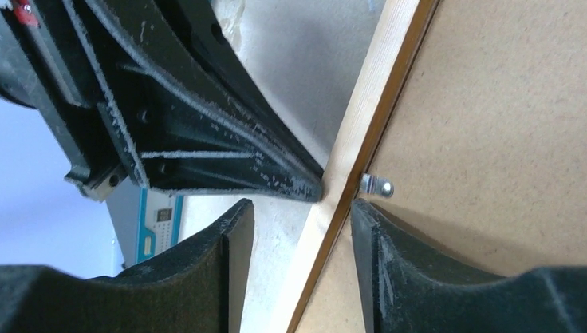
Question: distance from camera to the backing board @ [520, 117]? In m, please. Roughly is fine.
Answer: 0.10 m.

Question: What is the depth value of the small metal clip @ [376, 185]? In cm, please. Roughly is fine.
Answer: 15 cm.

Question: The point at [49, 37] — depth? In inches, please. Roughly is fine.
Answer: 4 in.

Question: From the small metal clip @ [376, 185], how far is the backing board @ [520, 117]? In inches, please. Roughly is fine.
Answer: 2 in.

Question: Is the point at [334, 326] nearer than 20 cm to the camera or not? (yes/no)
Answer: Yes.

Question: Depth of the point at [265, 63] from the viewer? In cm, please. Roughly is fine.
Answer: 23 cm.

